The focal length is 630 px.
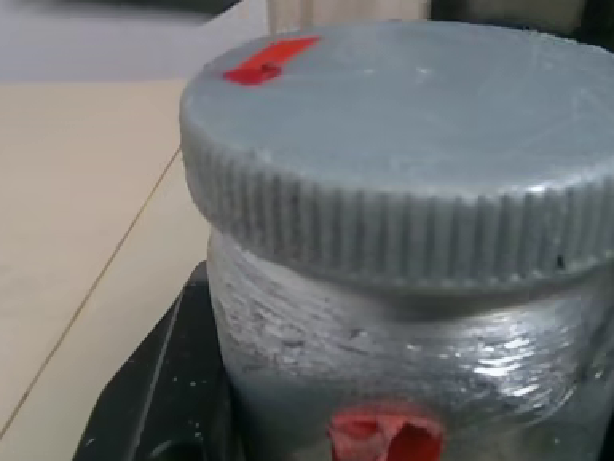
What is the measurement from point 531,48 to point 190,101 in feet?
0.13

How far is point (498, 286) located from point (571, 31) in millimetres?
74

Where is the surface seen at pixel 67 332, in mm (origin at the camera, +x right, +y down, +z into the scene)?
(-126, 54, 335)

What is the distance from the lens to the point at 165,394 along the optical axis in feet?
0.21

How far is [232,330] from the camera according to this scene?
0.06 metres

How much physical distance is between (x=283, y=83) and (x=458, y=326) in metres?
0.03

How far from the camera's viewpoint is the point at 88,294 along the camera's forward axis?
36.3 cm

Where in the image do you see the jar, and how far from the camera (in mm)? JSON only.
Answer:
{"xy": [429, 382], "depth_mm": 55}

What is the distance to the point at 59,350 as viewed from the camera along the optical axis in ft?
1.07

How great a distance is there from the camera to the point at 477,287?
50mm

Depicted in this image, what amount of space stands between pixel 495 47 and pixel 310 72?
0.93 inches

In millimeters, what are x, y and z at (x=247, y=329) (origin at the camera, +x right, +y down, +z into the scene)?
(-6, 9, 61)

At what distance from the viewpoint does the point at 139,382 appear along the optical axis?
0.217 feet

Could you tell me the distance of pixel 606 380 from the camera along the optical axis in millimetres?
60

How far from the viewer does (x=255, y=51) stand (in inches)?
2.75

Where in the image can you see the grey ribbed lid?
(429, 153)
